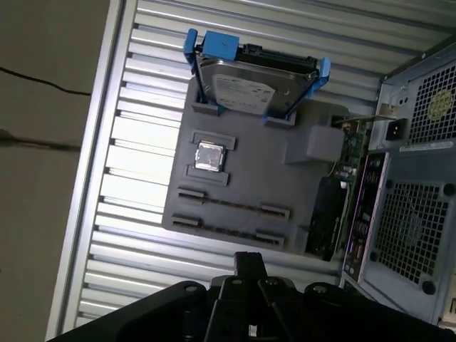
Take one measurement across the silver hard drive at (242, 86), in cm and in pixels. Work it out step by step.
True size ≈ 9.7 cm
Endpoints: (201, 82), (300, 94)
Apparent size = √((300 - 201)² + (94 - 82)²) = 100 px
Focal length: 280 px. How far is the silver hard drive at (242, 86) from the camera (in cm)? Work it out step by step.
Depth = focal length × true size / apparent size = 280 × 9.7 / 100 = 27.2 cm
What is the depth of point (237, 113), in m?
0.368
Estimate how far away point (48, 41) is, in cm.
117.3
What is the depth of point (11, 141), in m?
1.157
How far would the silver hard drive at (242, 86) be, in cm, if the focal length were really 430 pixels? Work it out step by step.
Depth = focal length × true size / apparent size = 430 × 9.7 / 100 = 41.7 cm
